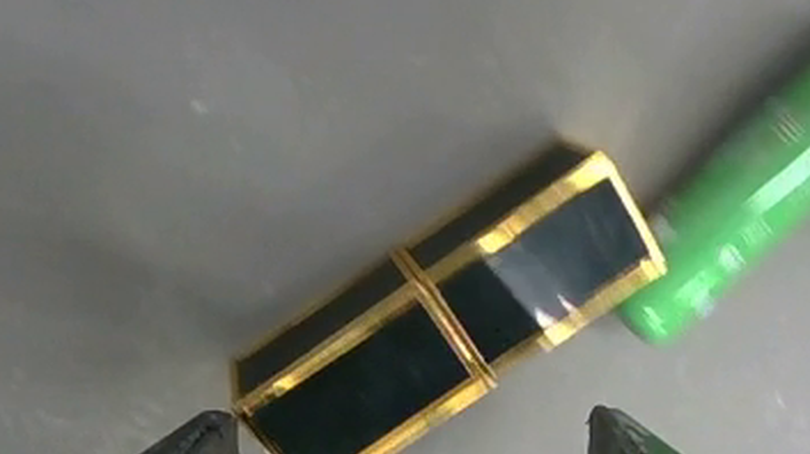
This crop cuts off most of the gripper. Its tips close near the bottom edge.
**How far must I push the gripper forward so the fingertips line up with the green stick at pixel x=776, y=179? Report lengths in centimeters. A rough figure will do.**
That'd be 4 centimeters.

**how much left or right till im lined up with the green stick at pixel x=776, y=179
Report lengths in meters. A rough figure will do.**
It's 0.06 meters to the right.

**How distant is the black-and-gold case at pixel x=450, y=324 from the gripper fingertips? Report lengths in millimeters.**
About 19 millimeters from the black-and-gold case at pixel x=450, y=324.

